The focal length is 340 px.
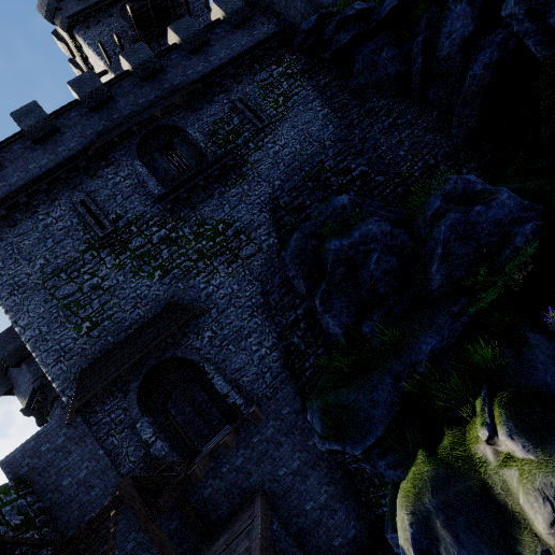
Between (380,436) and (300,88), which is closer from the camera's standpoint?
(380,436)

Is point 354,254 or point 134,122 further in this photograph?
point 134,122

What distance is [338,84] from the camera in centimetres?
1838

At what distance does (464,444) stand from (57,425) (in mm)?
13770

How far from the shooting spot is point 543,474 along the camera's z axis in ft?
19.1

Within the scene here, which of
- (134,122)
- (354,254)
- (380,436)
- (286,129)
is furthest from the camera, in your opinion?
(286,129)

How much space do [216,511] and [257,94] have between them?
19045 mm

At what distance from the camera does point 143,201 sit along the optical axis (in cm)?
1611

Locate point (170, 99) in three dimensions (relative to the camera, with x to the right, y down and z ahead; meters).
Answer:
(-5.19, -8.67, 16.64)

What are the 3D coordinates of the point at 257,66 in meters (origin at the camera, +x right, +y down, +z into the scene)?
(-1.08, -11.61, 18.66)

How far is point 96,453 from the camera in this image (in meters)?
13.0

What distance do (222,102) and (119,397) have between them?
14.8 m

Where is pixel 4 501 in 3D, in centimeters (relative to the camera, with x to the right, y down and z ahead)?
(-873, 717, 1129)

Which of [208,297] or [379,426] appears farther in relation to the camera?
[208,297]

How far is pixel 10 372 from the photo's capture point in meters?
19.3

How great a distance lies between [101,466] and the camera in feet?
42.3

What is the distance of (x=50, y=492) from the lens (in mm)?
12618

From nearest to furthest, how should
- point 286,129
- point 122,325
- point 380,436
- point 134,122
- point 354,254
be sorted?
point 380,436, point 354,254, point 122,325, point 134,122, point 286,129

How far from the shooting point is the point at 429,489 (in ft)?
22.4

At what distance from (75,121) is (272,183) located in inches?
396

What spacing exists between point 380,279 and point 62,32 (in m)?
32.0

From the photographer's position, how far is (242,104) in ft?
58.3

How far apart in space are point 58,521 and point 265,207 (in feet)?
47.3
